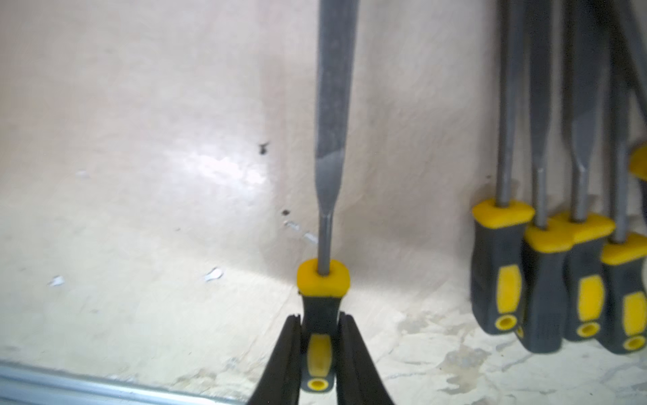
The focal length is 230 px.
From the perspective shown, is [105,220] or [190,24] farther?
[105,220]

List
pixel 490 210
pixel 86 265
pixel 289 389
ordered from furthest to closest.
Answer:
pixel 86 265 → pixel 490 210 → pixel 289 389

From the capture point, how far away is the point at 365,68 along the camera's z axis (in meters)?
0.071

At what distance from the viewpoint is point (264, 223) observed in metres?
0.096

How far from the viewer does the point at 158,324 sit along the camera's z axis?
12.6 centimetres

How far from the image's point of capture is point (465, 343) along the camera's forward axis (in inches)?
5.01

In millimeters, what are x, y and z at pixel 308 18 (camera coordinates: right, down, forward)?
(-3, -49, 66)

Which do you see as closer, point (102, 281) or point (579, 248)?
point (579, 248)

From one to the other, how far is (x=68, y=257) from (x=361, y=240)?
0.137 meters

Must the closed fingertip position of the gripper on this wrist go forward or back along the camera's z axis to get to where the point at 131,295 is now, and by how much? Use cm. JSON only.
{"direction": "forward", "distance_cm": 2.1}

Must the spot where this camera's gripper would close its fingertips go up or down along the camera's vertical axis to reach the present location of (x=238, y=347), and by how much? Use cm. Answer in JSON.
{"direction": "down", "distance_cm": 2.9}

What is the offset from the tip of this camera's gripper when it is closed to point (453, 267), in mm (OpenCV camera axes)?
(61, -22, 9)

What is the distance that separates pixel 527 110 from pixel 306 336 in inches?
4.14

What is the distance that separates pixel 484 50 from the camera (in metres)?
0.068

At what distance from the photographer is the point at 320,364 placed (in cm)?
8.1

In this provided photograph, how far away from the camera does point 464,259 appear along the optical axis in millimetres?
102

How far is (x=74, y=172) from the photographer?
88mm

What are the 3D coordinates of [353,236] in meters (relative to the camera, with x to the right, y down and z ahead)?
(0.014, 0.014, 0.098)

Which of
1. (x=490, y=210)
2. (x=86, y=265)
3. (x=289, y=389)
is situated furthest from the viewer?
(x=86, y=265)

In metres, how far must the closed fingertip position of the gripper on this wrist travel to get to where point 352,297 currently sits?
0.025

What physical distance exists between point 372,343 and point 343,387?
0.075m

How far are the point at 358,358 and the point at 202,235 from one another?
0.251 feet

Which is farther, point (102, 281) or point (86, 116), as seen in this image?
point (102, 281)

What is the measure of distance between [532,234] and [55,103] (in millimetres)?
174

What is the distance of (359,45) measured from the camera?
0.068 m

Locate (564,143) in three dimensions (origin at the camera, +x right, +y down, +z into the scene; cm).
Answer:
(8.5, -1.9, 7.9)

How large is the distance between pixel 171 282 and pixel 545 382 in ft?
0.749
